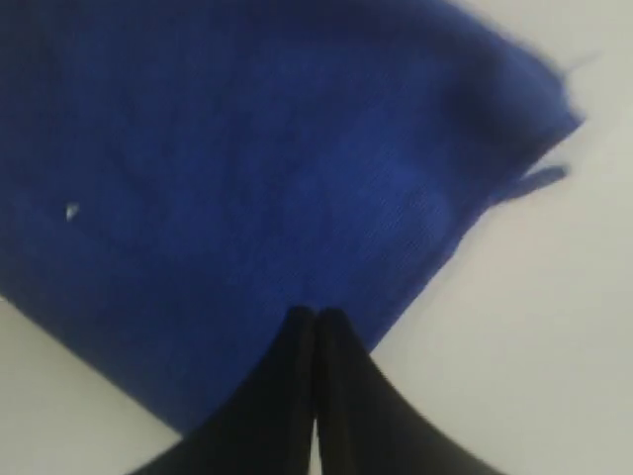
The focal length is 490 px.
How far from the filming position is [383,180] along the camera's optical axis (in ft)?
0.484

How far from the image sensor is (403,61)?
14.4cm

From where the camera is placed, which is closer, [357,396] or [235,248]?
[357,396]

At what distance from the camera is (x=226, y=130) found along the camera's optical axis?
151mm

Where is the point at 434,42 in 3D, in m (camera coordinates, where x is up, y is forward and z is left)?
(0.051, 0.143, -0.035)

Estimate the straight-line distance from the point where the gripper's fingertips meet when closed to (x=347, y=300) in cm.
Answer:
3.3

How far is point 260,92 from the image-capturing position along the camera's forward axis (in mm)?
150

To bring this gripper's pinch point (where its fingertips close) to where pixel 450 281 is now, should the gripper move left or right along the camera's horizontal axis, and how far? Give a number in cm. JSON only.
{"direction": "right", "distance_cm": 4.5}

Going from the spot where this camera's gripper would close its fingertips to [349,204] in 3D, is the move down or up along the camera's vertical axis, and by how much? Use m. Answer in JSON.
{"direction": "up", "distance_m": 0.036}

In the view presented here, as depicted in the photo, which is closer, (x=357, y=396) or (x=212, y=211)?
(x=357, y=396)

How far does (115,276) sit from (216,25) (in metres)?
0.085

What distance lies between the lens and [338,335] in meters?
0.100

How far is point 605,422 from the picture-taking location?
16.0 cm

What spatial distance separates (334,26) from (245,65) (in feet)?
0.096

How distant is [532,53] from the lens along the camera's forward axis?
0.146 metres

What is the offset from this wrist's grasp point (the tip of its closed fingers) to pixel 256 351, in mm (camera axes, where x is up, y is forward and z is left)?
(-10, 34, 18)

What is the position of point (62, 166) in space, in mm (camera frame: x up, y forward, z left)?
(16, 157, 81)

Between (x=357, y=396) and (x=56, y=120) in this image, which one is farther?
(x=56, y=120)

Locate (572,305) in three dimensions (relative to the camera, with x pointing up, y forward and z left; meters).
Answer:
(-0.028, 0.158, -0.083)

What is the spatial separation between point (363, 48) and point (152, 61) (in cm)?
6.5

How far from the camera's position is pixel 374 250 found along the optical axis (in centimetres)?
14.9

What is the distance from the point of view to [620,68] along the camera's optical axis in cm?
15.4

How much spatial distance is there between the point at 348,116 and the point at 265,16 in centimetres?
3.9
